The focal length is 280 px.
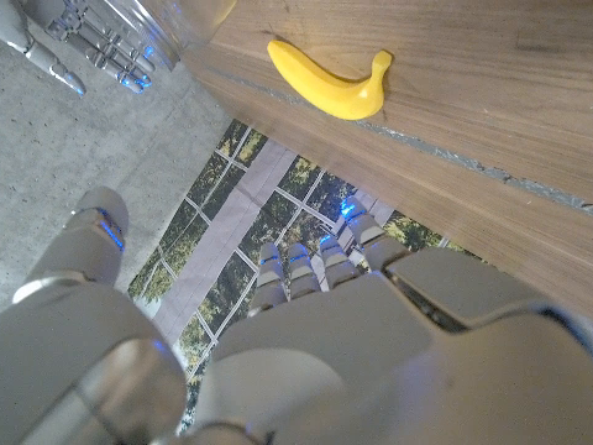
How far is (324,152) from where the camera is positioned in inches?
23.73

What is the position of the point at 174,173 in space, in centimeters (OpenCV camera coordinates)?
(-42.7, -15.7, 96.9)

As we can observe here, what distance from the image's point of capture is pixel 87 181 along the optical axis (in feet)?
2.68

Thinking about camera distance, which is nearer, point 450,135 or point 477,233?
point 450,135

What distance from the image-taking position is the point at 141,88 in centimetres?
40.7

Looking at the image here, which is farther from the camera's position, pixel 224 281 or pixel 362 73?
pixel 224 281

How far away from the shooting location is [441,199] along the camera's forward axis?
0.40 meters

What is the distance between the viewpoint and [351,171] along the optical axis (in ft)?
1.89

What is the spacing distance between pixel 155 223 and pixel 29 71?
49.0cm

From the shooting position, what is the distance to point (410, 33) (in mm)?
210

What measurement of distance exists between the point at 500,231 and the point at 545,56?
0.25 m

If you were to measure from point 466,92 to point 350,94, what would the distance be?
111 mm

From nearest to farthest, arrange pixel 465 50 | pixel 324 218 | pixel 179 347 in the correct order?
pixel 465 50 → pixel 324 218 → pixel 179 347

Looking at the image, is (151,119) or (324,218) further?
(151,119)

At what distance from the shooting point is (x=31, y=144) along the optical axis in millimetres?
708

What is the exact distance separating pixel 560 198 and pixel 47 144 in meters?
1.02

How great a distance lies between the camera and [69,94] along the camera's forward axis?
71.6 cm

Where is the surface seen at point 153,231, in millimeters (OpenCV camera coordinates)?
(-523, 32, 1008)

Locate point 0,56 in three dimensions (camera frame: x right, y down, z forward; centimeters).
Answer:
(-66.0, -34.0, 62.0)

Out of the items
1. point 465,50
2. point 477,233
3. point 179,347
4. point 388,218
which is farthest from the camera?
point 179,347

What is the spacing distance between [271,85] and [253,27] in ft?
0.43

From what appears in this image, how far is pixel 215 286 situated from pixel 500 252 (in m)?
0.65

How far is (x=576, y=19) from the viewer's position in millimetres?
140
